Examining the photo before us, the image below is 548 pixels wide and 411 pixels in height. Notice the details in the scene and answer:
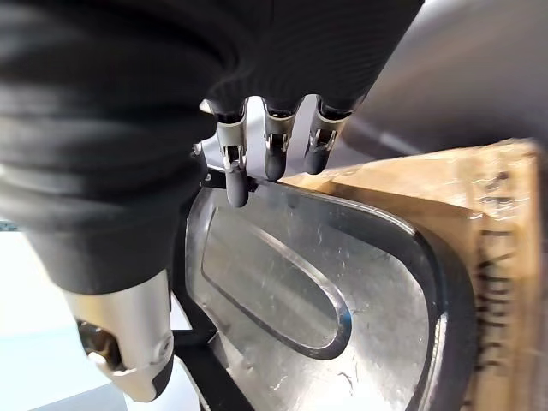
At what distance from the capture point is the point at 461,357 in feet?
0.334

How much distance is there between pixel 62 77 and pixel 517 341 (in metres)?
0.169

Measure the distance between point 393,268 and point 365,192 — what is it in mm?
52

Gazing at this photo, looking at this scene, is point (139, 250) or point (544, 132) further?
point (544, 132)

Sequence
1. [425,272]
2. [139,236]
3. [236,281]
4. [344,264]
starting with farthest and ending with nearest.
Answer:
[236,281]
[344,264]
[425,272]
[139,236]

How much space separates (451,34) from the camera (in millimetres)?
129

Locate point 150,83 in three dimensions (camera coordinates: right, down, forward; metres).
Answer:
(-0.019, -0.023, 0.046)

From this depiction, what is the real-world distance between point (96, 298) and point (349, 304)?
0.119 m

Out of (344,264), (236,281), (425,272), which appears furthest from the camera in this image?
(236,281)

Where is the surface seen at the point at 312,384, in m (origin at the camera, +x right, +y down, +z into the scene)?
(0.031, 0.099, 0.162)

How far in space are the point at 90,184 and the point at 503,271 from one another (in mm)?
150

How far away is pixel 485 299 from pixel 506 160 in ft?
0.195

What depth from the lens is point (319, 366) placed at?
0.157 m

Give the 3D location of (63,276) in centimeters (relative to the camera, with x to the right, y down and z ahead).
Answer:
(-4.5, 1.3, 6.1)

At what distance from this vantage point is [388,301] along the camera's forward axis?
125 millimetres

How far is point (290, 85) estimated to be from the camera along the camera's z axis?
0.254 feet

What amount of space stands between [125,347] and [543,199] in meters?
0.161

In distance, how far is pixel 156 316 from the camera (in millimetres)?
78

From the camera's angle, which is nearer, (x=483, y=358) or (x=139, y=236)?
(x=139, y=236)

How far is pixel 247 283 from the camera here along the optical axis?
8.52 inches

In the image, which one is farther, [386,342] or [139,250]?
[386,342]

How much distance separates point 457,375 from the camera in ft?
0.332

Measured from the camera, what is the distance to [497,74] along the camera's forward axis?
12.2cm
